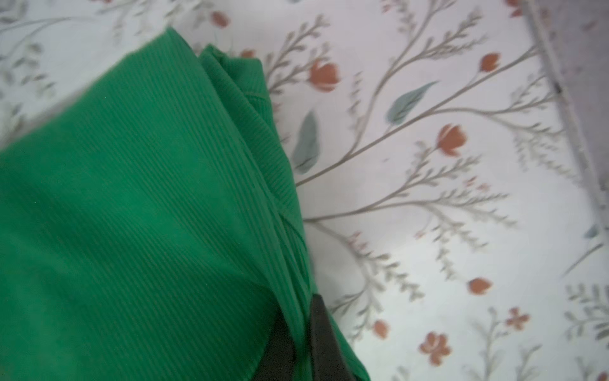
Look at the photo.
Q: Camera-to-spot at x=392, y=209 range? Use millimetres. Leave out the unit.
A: 117
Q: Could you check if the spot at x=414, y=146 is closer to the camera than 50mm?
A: no
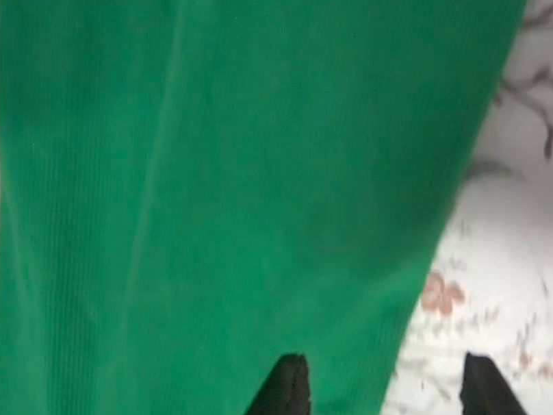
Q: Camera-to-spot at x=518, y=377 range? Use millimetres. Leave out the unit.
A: 140
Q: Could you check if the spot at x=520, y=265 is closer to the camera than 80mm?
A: no
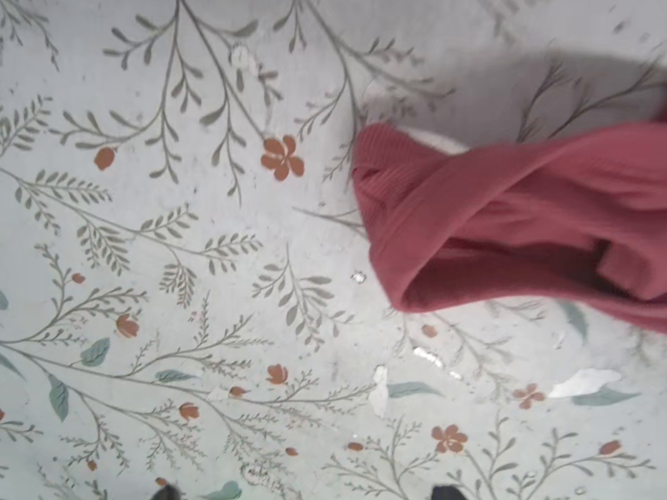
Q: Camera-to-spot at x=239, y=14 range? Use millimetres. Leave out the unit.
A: 166
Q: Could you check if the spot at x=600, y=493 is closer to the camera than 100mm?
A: no
